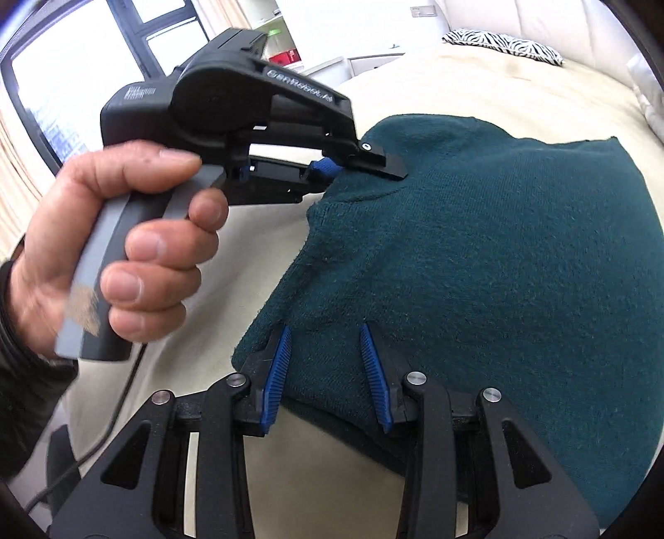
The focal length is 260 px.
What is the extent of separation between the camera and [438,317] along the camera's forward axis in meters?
0.097

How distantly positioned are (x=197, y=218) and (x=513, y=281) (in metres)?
0.135

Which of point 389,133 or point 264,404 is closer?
point 264,404

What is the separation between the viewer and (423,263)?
10.6 centimetres

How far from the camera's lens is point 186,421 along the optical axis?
0.189 ft

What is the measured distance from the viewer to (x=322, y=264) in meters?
0.121

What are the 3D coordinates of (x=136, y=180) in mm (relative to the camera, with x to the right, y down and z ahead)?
(-84, -38, 85)

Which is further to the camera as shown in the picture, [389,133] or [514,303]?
[389,133]

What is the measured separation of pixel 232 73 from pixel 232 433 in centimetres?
12.1

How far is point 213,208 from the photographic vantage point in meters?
0.102

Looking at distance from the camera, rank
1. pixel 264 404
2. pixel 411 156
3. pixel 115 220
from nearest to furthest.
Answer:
pixel 264 404
pixel 115 220
pixel 411 156

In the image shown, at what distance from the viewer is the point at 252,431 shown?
2.37 inches

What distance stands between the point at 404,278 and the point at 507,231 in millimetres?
52

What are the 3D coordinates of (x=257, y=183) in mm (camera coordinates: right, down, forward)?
(-42, -50, 145)

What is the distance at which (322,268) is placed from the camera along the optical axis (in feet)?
0.395

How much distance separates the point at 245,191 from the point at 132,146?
7.8 cm

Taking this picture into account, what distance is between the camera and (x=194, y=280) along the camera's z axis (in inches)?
4.27
